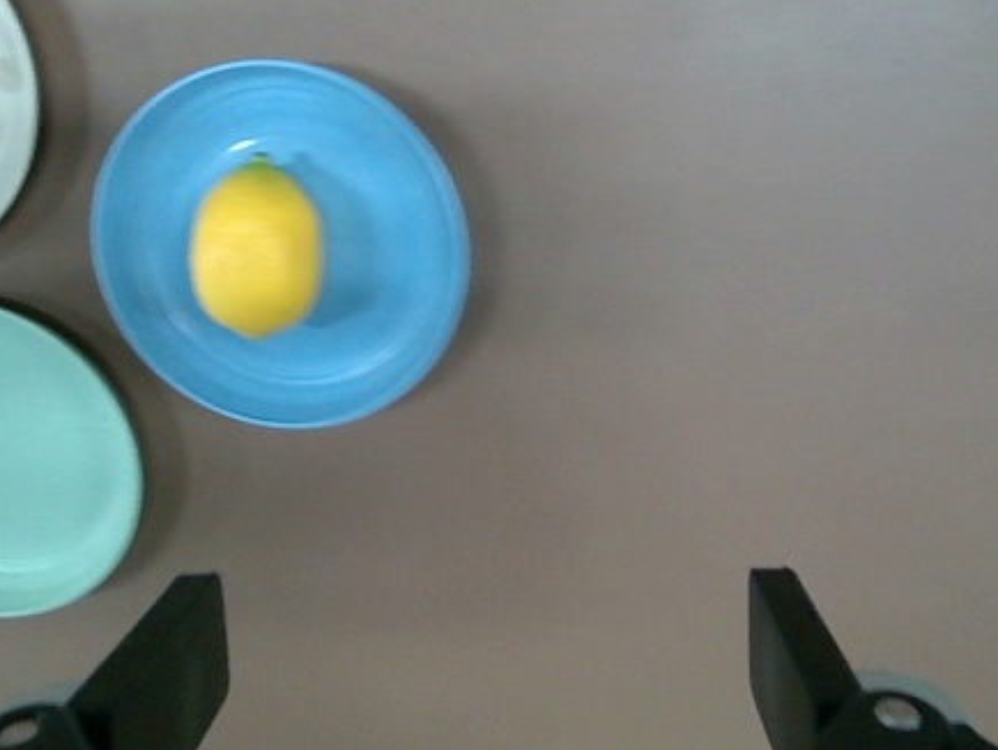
Q: in the gripper's frame, how should the end effector translate to align with the lemon in cm? Use signs: + is right and up.
[-12.8, 3.3]
How far should I advance the hand so its fingertips are level with the lemon in cm?
27.4
How far forward is the blue plate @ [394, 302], measured from the fingertips along where the gripper points in cm?
32.5
how far left-right is the blue plate relative to the hand
In cm, please. Positive means right.
-7.0
